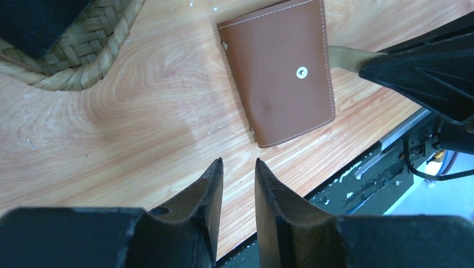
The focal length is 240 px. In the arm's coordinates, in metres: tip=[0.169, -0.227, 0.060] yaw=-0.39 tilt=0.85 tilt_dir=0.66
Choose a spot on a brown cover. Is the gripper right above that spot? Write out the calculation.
Brown cover: pixel (274, 37)
Going straight down, the gripper lands at: (206, 147)
Error right in the image ≈ 0.045 m
Error up in the image ≈ 0.085 m
Image right, in the arm's axes = (cos(yaw), sin(yaw)) = (cos(-0.39), sin(-0.39)) = (0.925, -0.380)
Image up, in the arm's axes = (-sin(yaw), cos(yaw)) = (0.380, 0.925)
Move = error right × image right + error up × image up = 0.045 × (0.925, -0.380) + 0.085 × (0.380, 0.925) = (0.074, 0.062) m
Goal = tip + move = (0.169, -0.227) + (0.074, 0.062) = (0.243, -0.165) m
Length of the move = √(0.074² + 0.062²) = 0.097 m
Lined up (within 0.02 m)? 0.097 ≥ 0.02, so no
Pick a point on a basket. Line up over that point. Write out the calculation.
Basket: pixel (63, 73)
Going straight down, the gripper lands at: (206, 147)
Error right in the image ≈ -0.082 m
Error up in the image ≈ 0.050 m
Image right, in the arm's axes = (cos(yaw), sin(yaw)) = (cos(-0.39), sin(-0.39)) = (0.925, -0.380)
Image up, in the arm's axes = (-sin(yaw), cos(yaw)) = (0.380, 0.925)
Move = error right × image right + error up × image up = -0.082 × (0.925, -0.380) + 0.050 × (0.380, 0.925) = (-0.057, 0.077) m
Goal = tip + move = (0.169, -0.227) + (-0.057, 0.077) = (0.112, -0.150) m
Length of the move = √((-0.057)² + 0.077²) = 0.096 m
Lined up to begin with (within 0.02 m)? 0.096 ≥ 0.02, so no
